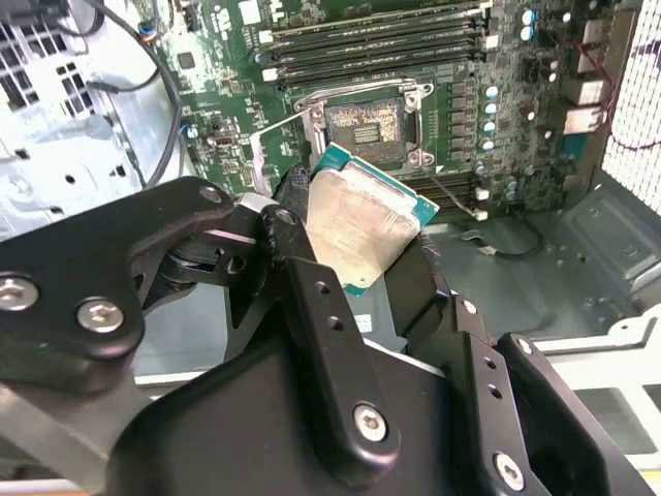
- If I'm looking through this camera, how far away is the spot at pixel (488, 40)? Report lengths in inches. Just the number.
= 10.3
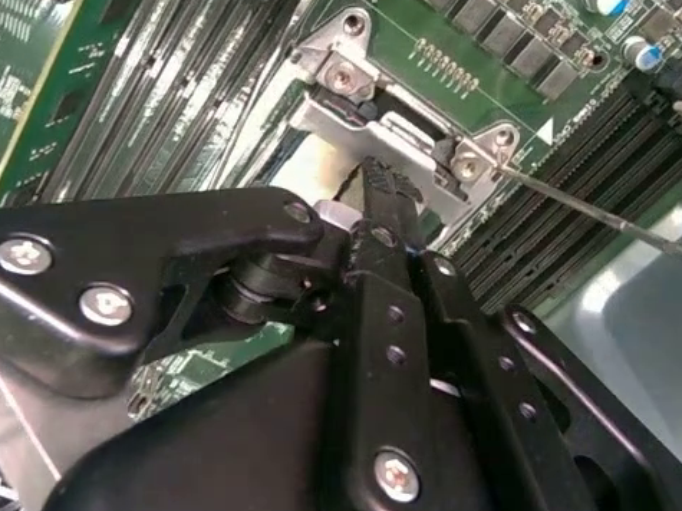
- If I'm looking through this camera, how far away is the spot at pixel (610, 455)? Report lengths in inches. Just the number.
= 3.9
